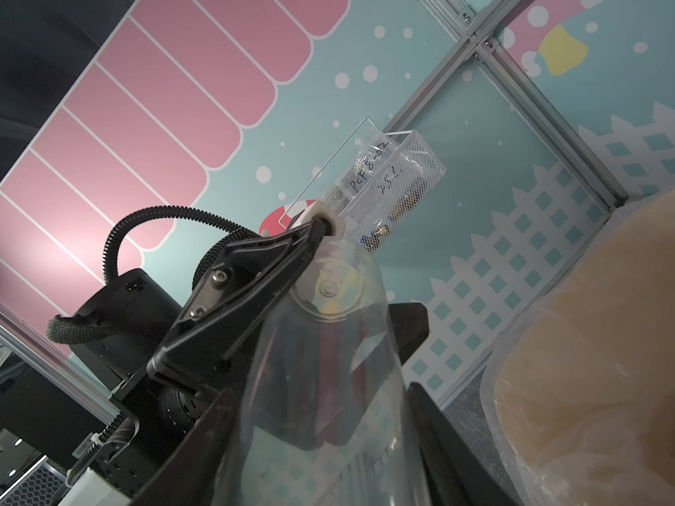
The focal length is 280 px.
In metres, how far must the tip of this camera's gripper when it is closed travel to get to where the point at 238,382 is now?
0.051

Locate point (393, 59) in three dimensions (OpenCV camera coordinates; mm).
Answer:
(107, -349, 542)

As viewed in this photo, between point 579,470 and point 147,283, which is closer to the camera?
point 579,470

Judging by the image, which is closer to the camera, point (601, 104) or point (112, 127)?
point (601, 104)

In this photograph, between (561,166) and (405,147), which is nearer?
(405,147)

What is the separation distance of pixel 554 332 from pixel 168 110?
66.2cm

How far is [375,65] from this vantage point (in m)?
0.541

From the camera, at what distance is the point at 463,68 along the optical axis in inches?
21.82

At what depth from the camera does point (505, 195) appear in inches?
23.59

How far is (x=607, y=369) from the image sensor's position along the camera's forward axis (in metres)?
0.183

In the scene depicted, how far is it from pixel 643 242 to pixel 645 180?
497mm

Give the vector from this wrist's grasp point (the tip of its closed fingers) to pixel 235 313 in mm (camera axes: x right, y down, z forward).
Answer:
(-39, -25, 19)

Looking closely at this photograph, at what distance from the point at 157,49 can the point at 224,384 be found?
64.6cm

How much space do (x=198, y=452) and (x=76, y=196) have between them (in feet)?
2.312

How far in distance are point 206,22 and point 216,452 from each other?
2.202 ft

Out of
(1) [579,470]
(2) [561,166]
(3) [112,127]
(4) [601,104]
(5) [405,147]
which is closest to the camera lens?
(1) [579,470]

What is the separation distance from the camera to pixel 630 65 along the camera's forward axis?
41.2 centimetres

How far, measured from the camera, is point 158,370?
12.6 cm

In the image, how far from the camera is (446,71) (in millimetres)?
530

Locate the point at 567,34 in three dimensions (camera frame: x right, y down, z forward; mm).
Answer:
(349, -311, 438)

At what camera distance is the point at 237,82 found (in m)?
0.533

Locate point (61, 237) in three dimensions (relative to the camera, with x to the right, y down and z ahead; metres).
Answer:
(-0.569, -0.030, 0.556)

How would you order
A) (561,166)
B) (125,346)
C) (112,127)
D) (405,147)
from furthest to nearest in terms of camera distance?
(561,166) > (112,127) > (405,147) > (125,346)

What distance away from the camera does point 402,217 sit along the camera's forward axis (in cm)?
44.7

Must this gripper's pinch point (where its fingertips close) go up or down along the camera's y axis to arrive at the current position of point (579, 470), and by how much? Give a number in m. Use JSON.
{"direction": "down", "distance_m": 0.040}

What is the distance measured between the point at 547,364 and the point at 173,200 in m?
0.619

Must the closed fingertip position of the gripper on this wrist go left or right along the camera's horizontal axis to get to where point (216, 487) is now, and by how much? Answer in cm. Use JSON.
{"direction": "left", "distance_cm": 2.7}
